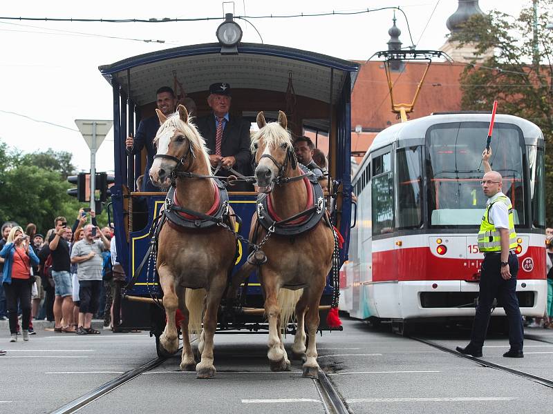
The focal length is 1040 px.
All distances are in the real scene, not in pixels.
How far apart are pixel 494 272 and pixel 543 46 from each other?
35.1 m

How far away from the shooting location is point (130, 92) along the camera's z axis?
12102 mm

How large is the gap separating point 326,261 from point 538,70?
37059 millimetres

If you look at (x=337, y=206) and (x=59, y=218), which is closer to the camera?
(x=337, y=206)

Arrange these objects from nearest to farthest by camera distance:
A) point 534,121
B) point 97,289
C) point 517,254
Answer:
point 517,254
point 97,289
point 534,121

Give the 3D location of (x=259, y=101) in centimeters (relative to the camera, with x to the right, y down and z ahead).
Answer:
(-21, -131, 1298)

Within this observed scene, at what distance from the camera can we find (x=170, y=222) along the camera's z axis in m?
9.20

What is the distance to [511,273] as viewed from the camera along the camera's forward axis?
1155cm

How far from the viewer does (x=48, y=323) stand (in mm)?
21375

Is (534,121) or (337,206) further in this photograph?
(534,121)

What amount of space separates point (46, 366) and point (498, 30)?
3846 centimetres

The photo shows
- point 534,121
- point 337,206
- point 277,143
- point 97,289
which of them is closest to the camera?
point 277,143

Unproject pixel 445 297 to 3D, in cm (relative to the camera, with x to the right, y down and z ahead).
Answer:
(251, 135, 1547)

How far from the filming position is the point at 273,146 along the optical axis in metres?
8.92

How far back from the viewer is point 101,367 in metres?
10.8

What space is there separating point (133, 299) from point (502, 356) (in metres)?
4.16

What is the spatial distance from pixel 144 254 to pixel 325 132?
4.19 meters

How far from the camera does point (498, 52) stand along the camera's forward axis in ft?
153

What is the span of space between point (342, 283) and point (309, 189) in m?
14.4

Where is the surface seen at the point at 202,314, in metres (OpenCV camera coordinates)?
(-0.72, 1.05, 10.10)

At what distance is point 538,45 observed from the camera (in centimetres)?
4472

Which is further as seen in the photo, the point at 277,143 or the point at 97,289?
the point at 97,289

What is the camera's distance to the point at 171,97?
11.4 m
